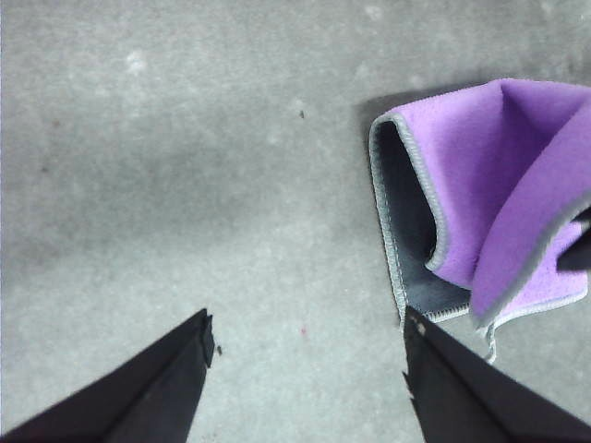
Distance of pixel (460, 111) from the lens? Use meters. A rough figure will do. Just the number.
0.22
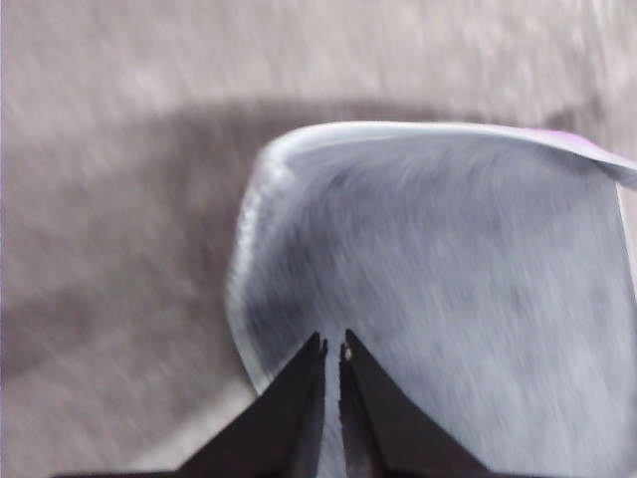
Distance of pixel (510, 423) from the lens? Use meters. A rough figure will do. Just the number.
0.19
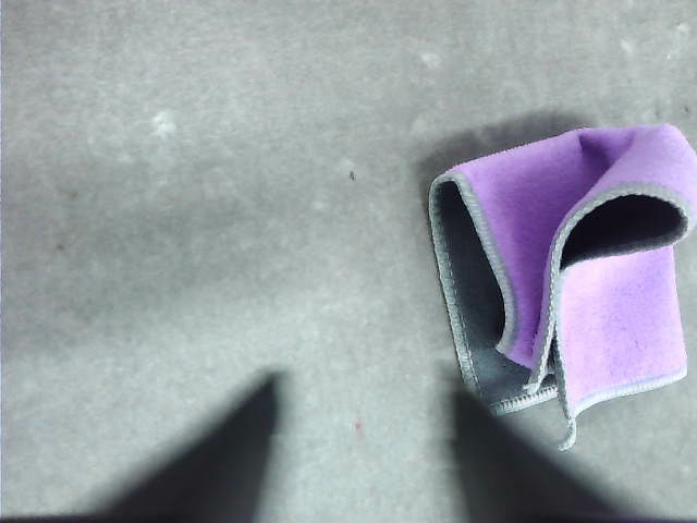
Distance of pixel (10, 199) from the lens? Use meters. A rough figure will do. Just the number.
0.18
